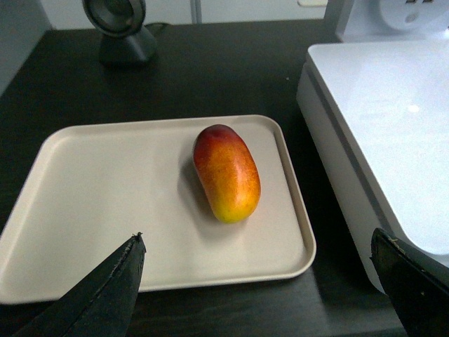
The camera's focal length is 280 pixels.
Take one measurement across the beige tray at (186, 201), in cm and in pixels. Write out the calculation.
Physical span ~ 30.0 cm
Endpoints: (10, 218), (299, 191)
Span in pixels = sqrt((299 - 10)**2 + (218 - 191)**2) = 290 px
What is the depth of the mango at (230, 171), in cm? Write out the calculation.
Physical span ~ 5.7 cm
Endpoints: (201, 183), (254, 162)
Span in pixels = sqrt((254 - 201)**2 + (183 - 162)**2) = 57 px
Distance from the camera = focal length * physical span / span in pixels = 280 * 5.7 / 57 = 28.0 cm
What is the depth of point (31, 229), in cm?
28.7
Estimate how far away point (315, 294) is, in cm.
24.8
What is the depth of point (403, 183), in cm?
21.5
